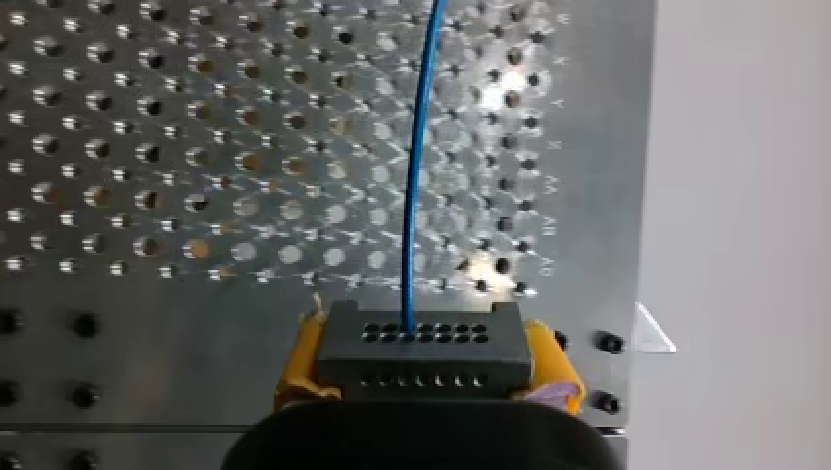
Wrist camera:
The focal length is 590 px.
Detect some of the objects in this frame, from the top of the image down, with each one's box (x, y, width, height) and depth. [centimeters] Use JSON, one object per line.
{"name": "perforated metal plate", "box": [0, 0, 653, 427], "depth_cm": 25.7}
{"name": "white triangular piece", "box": [633, 302, 45, 52], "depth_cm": 32.1}

